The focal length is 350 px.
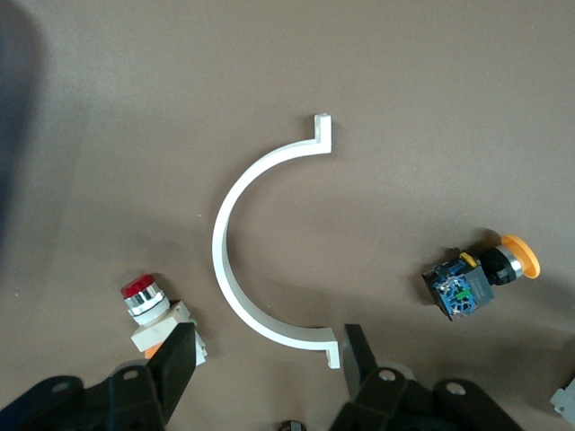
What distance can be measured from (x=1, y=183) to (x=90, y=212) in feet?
0.217

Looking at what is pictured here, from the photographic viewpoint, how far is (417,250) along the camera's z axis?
0.952 feet

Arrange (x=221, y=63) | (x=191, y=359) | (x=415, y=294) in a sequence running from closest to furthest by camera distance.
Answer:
(x=191, y=359), (x=221, y=63), (x=415, y=294)

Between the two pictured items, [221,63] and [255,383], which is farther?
[255,383]

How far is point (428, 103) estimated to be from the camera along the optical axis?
0.874ft

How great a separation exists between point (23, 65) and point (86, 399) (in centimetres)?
24.7

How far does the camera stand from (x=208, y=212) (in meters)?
0.273

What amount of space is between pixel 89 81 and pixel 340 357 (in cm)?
29.4

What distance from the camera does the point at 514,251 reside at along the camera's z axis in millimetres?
271

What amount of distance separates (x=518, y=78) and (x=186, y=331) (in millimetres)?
295

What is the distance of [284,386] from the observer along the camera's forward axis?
0.308 m

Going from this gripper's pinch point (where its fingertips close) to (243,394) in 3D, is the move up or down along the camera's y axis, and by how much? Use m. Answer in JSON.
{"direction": "down", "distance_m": 0.094}

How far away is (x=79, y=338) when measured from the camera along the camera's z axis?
288 millimetres

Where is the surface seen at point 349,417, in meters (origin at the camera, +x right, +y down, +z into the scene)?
(0.015, 0.049, 0.086)

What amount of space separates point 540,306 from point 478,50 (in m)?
0.226

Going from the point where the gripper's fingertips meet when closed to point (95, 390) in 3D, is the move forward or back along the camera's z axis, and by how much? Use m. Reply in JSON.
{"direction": "back", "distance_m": 0.053}

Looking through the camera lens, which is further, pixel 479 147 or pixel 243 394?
pixel 243 394

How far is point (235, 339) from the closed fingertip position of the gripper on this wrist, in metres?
0.143

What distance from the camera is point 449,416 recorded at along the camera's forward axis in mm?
96

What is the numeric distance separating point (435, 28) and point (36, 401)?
30.7 centimetres

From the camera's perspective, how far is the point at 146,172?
26.5cm

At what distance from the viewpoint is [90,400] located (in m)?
0.106

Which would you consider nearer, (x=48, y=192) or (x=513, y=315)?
(x=48, y=192)

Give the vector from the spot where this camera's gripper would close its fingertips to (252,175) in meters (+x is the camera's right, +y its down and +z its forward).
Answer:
(-0.016, -0.093, 0.081)

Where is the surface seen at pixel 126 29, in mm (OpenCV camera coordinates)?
(-116, -134, 243)

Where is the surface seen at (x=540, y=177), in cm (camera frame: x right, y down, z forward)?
(20.5, -3.5, 28.3)

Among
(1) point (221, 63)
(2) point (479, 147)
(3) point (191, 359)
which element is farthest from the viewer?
(2) point (479, 147)
